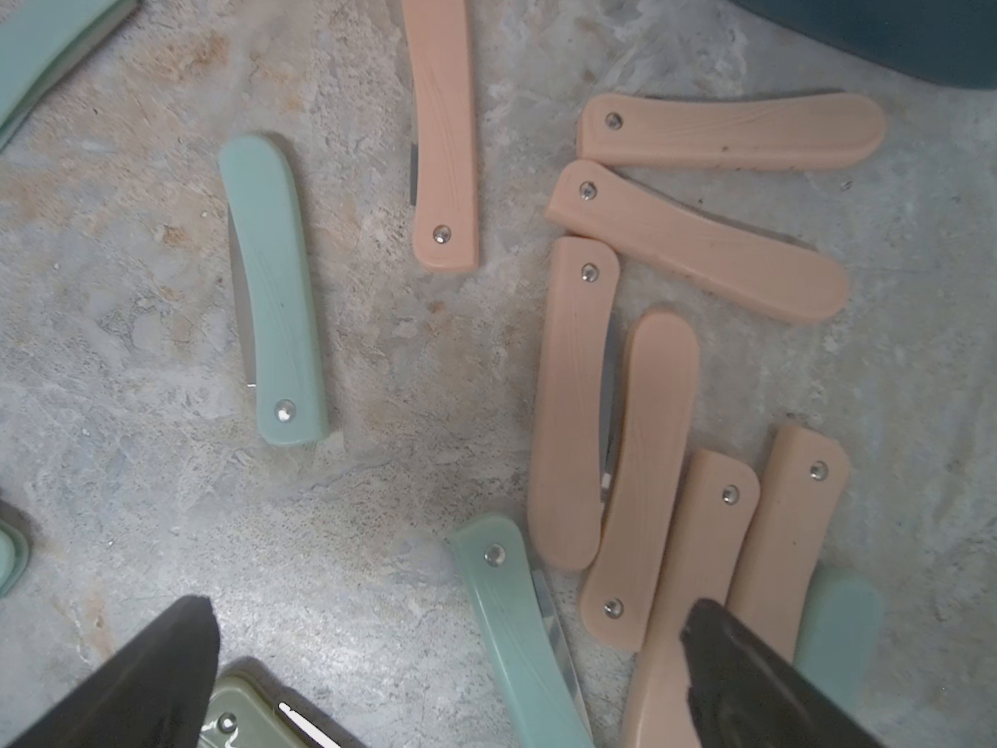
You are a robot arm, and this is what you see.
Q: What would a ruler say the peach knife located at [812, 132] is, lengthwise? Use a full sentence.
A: Along its longest axis, the peach knife located at [812, 132] measures 101 mm.
